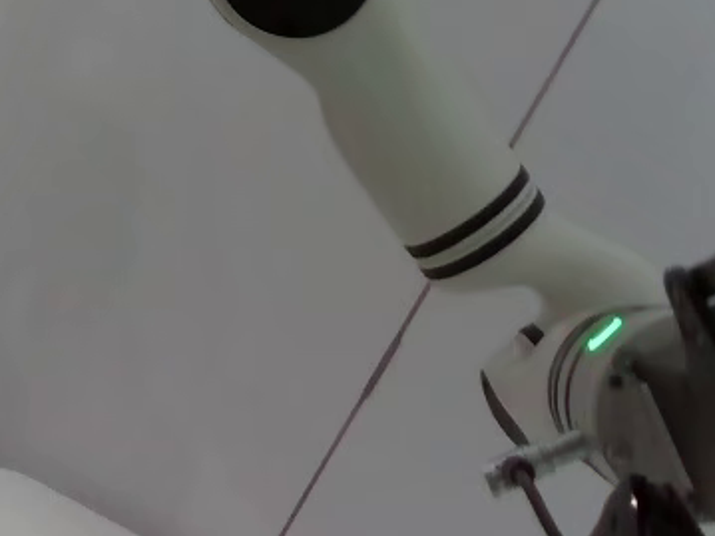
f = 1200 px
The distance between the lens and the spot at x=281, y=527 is 790 millimetres.
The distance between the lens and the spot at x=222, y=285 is 762 millimetres.
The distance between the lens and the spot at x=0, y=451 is 766 millimetres.
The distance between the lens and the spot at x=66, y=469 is 770 millimetres.
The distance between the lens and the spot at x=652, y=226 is 788 millimetres.
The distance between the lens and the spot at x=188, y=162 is 748 millimetres.
